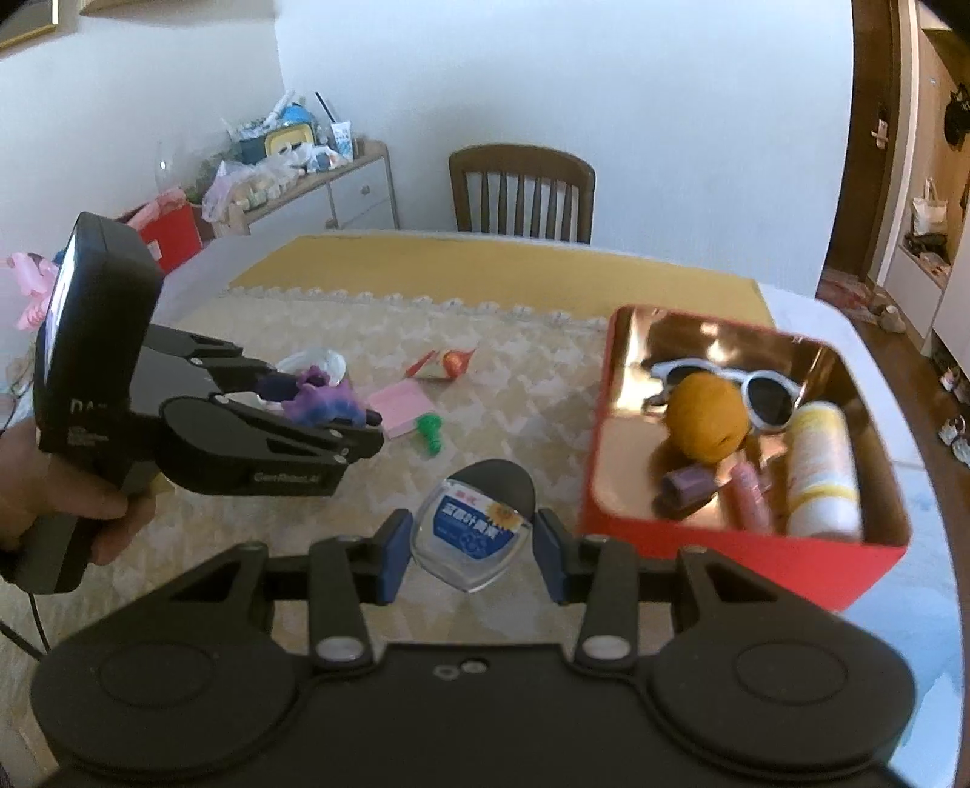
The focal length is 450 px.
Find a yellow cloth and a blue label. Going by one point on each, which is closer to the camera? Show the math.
Yellow cloth: at (577, 280), depth ≈ 45.4 cm
Blue label: at (462, 526), depth ≈ 13.8 cm
Compare the depths: 13.8 < 45.4
Closer: blue label
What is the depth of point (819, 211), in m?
0.840
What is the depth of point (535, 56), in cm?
85.1
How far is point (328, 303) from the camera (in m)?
0.463
